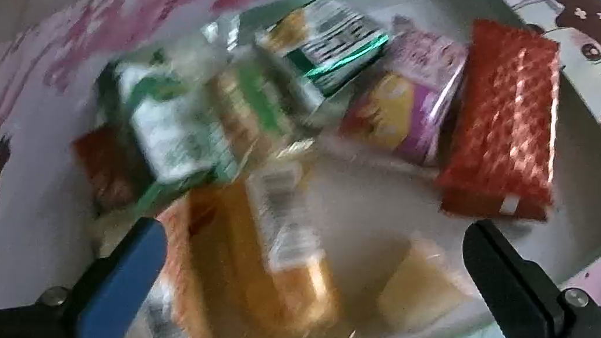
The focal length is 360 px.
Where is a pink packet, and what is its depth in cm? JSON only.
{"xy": [397, 111], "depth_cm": 17.2}
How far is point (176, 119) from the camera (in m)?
0.153
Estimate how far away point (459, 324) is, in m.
0.143
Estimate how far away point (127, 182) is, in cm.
16.4
